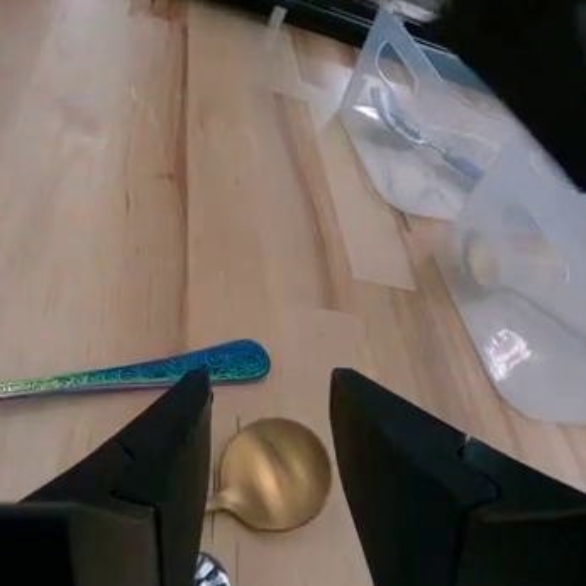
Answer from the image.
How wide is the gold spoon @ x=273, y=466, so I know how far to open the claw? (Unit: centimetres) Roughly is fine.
4 cm
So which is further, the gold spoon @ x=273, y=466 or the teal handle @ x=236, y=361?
the teal handle
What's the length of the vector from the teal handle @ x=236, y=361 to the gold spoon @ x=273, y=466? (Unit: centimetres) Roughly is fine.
5 cm
